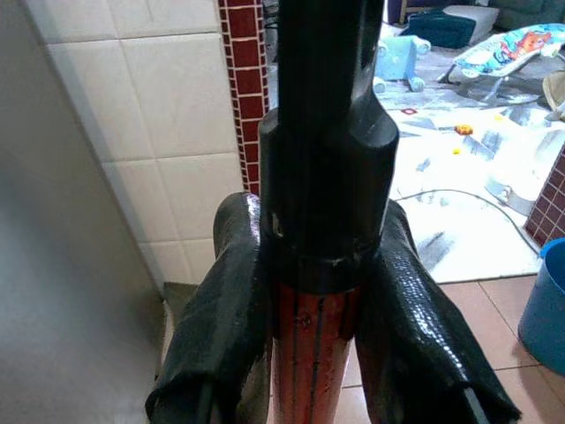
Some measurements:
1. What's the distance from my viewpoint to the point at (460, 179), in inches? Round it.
59 in
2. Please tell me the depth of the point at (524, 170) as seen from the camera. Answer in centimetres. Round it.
137 cm
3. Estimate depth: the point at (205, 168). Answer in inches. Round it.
32 in
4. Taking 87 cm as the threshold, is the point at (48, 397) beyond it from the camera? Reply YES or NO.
NO
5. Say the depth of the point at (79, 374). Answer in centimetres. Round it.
58 cm
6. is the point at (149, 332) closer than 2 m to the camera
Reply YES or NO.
YES
